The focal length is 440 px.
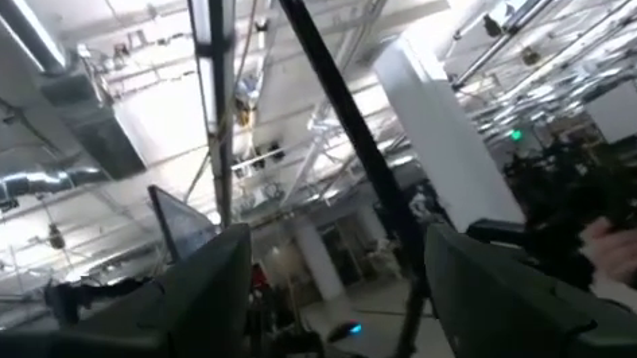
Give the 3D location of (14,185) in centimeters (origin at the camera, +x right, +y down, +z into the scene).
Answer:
(-227.9, 4.6, 314.8)

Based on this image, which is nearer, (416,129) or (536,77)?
(416,129)

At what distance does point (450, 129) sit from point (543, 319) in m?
2.970

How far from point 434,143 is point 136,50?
1.963 m

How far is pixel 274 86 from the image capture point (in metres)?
3.399

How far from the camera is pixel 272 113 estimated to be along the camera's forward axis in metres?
3.828

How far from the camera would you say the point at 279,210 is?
176.59 inches

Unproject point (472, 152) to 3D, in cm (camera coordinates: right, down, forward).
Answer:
(98.5, -17.1, 284.5)

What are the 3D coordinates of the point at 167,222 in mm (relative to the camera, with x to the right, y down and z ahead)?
(-304, 88, 867)

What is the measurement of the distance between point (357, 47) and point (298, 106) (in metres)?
1.031

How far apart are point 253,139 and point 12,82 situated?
6.801ft

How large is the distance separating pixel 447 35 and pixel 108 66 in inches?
106.41

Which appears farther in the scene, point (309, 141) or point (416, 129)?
point (309, 141)

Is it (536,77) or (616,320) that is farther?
(536,77)

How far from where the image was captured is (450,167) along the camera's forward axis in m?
2.883

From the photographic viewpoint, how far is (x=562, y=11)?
4.033 metres

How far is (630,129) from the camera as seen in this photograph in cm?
323.9

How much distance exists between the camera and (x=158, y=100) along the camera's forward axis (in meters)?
2.872

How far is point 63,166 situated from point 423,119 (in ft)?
8.898

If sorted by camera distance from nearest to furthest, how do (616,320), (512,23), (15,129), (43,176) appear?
1. (616,320)
2. (15,129)
3. (43,176)
4. (512,23)

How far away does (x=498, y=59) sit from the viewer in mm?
4358

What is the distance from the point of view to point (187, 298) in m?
0.067

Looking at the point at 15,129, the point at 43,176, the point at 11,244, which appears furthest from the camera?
the point at 11,244
